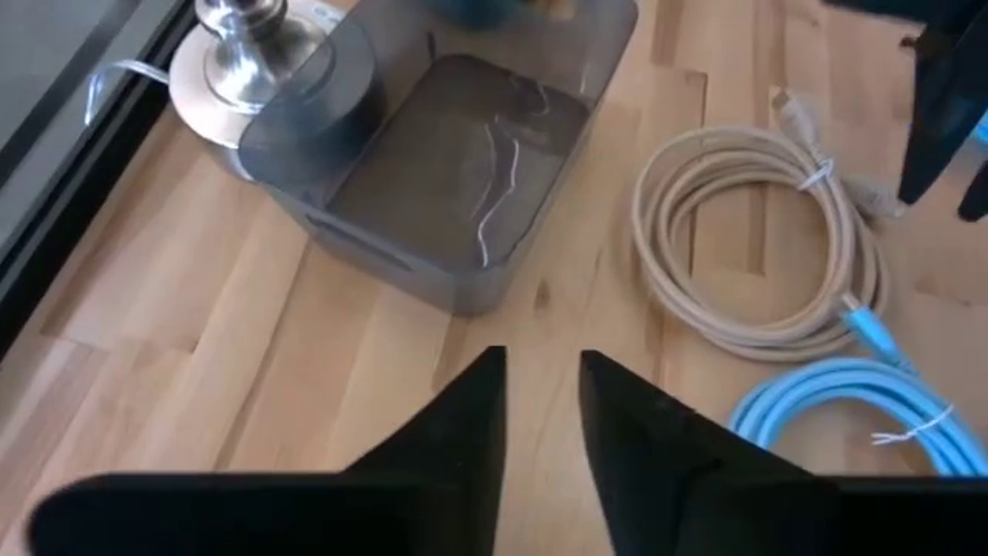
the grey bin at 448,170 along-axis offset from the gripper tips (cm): 23.0
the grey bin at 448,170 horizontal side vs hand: left
